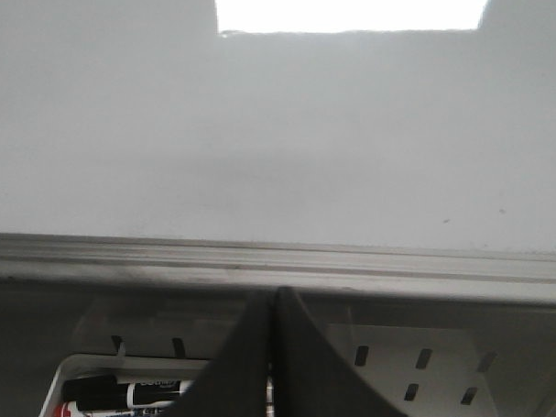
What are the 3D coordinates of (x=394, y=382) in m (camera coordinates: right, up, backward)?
(0.078, -0.117, -0.307)

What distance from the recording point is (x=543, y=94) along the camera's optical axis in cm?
20.3

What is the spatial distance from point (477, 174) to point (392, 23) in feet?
0.253

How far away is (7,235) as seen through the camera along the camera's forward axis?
0.199 metres

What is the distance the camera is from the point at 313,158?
199 mm

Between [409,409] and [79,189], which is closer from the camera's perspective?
[79,189]

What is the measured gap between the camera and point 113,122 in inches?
7.90

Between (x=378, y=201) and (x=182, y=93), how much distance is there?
0.100 meters

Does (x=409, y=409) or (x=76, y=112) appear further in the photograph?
(x=409, y=409)

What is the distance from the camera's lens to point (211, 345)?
0.298 m

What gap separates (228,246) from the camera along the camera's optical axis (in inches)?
7.82

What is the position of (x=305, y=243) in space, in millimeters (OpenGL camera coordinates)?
(12, -15, -199)

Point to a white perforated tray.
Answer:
(419, 377)

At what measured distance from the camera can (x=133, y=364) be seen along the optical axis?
302mm

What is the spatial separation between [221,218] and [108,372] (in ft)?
0.574

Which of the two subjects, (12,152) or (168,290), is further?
(168,290)

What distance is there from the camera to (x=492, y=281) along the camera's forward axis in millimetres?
210

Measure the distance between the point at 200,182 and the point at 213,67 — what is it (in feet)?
0.171
